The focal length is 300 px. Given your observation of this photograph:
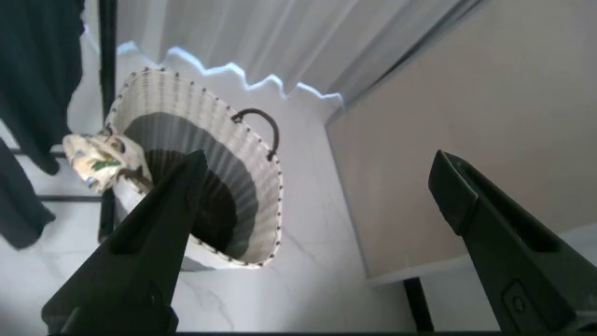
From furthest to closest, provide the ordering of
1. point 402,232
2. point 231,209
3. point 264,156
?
point 402,232
point 231,209
point 264,156

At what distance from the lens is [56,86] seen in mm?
594

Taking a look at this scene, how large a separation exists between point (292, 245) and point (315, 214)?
18.2 cm

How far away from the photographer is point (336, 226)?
1.33 meters

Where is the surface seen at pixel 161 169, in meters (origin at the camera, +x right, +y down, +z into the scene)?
(-0.405, 0.005, 0.916)

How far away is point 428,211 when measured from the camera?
1.09m

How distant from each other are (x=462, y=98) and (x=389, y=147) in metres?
0.33

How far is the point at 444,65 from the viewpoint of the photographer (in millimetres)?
1089

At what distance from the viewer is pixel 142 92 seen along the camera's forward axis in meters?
0.73

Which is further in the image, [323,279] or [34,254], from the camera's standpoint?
[323,279]

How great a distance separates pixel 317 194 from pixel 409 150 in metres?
0.43

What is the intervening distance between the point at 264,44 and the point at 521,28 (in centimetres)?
88.4

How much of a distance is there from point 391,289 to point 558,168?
2.681 ft

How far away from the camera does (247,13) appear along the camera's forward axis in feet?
3.63

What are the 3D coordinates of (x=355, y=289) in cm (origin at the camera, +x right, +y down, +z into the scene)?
(25.3, 50.7, 125.0)

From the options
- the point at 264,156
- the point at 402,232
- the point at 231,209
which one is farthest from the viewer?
the point at 402,232

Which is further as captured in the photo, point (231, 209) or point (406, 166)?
point (406, 166)

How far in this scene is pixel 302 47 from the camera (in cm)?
126.5

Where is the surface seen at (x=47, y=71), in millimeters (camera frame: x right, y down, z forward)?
(-460, -179, 554)

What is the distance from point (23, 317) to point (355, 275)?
107.6 cm

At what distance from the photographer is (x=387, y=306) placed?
4.275 ft

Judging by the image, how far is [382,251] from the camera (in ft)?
4.07

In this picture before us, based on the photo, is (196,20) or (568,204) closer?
(568,204)
